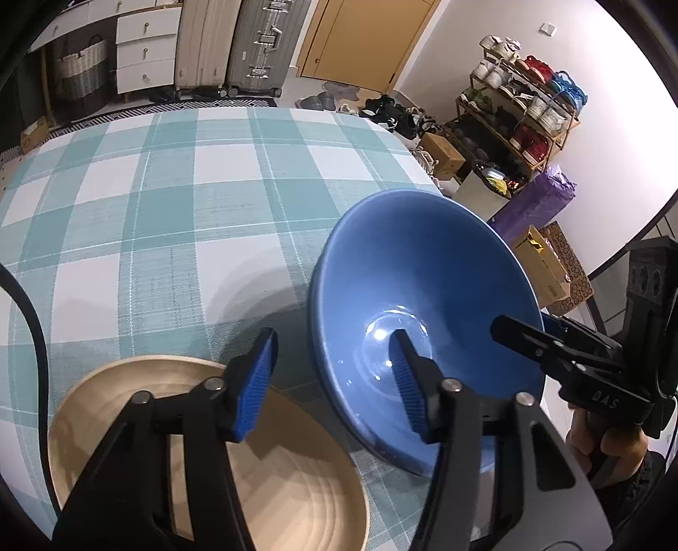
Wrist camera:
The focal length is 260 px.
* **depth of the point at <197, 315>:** 0.17 meters
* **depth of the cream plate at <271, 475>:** 0.12 meters
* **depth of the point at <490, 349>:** 0.16 meters
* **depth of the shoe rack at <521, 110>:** 0.90 meters
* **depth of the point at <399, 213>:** 0.15 meters
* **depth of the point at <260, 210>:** 0.24 meters
